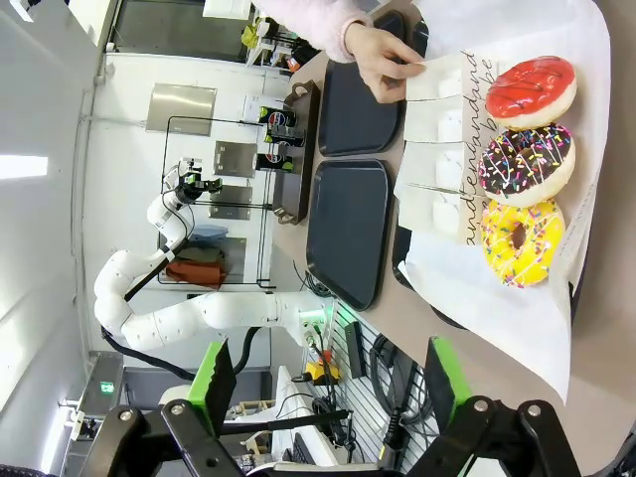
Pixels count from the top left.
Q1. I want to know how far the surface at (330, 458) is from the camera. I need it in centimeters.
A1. Roughly 86 centimetres.

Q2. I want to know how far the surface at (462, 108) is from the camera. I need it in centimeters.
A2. Roughly 33 centimetres.

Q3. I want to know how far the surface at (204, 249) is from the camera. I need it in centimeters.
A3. Roughly 405 centimetres.

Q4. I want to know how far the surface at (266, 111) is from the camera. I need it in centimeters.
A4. Roughly 99 centimetres.

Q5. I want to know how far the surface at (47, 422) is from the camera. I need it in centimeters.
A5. Roughly 246 centimetres.

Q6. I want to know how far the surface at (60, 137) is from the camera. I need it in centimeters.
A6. Roughly 284 centimetres.

